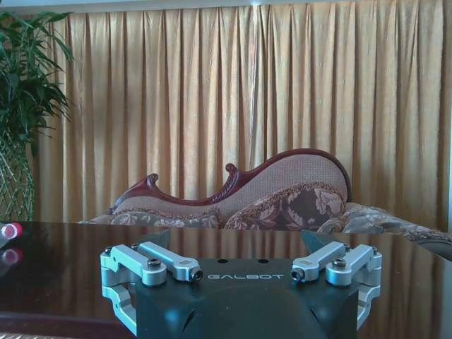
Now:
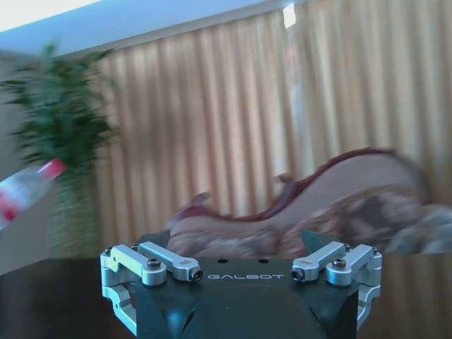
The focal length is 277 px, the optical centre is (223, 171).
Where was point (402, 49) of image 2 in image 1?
[347, 65]
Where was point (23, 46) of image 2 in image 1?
out of view
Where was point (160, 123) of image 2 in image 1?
[115, 100]
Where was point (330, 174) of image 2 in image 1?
[274, 167]
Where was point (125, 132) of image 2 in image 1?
[76, 104]
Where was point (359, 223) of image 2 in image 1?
[293, 213]
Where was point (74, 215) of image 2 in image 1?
[11, 184]
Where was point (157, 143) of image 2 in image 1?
[110, 120]
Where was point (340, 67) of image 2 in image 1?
[294, 71]
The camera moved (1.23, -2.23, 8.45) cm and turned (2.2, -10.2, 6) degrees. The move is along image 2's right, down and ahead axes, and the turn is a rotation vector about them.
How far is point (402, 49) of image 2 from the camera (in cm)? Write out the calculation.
In image 1: (347, 65)
Lens distortion: small
Without the rotation = (347, 65) rotated by (-2.2, 10.2, -6) degrees = (397, 51)
Disparity in x = 397 - 402 = -5 px, too small to triangulate
Estimated depth ~ 211.0 cm
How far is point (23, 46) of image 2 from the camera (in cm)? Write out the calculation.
In image 1: out of view, so can't triangulate
Estimated depth ~ 234.1 cm
